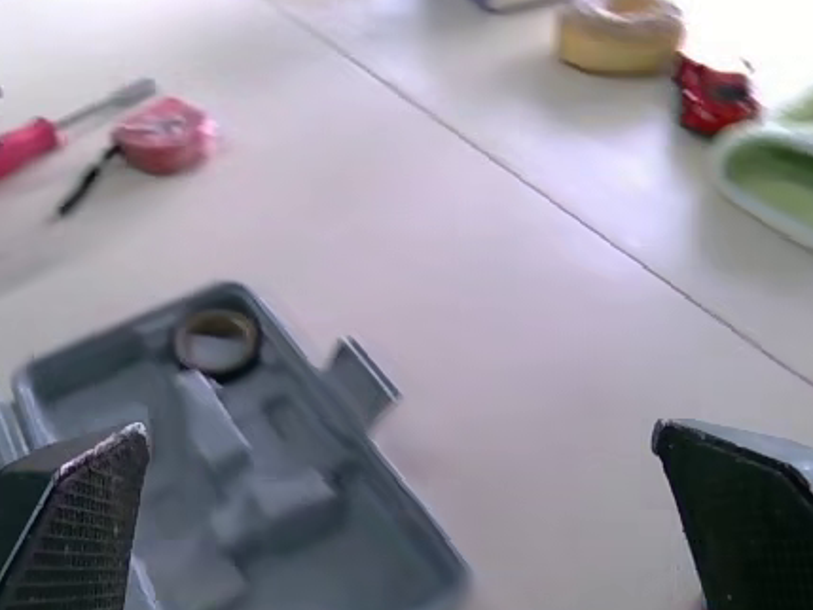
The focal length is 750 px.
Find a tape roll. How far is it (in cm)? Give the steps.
Location: (626, 33)
Edge pixels: (558, 33), (683, 33)
Size in the image = 683 − 558 = 125 px
Physical size ≈ 8.3 cm
Depth = focal length × physical size / size in the image = 750 × 8.3 / 125 = 49.8 cm
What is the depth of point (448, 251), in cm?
40.8
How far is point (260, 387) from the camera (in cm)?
33.7
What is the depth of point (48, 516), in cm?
7.1
